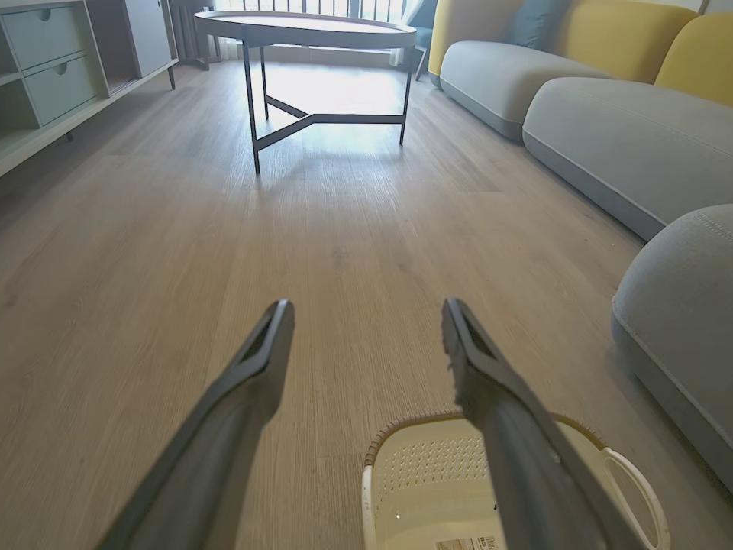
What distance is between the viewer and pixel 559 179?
1.470 meters

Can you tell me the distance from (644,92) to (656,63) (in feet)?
1.932

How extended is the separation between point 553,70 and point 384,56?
1.958 meters

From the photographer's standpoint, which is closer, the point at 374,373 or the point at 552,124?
the point at 374,373

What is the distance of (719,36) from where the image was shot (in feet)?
4.142

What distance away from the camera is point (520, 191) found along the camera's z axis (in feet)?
4.452

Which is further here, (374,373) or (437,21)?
(437,21)

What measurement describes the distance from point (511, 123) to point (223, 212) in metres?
1.375

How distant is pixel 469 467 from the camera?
0.511m

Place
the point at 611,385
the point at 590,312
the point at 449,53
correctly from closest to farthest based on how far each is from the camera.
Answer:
the point at 611,385, the point at 590,312, the point at 449,53

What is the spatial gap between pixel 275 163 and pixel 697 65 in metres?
1.705

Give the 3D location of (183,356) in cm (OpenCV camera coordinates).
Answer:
(-34.6, 15.3, 72.0)

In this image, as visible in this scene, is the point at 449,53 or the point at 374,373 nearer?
the point at 374,373

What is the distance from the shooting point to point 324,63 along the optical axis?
3.043m

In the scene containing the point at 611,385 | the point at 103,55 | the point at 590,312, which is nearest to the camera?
the point at 611,385

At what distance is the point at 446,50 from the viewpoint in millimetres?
2500

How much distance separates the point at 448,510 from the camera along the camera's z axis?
506 millimetres

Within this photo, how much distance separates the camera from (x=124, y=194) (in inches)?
46.52

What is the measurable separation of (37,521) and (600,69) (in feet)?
8.222

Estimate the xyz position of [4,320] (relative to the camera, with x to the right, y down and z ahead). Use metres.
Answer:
(-0.740, 0.093, 0.765)

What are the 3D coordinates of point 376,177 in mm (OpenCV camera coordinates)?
(34, -363, 1377)

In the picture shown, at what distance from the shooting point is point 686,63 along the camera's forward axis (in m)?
1.393

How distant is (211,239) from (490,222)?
82.5 cm
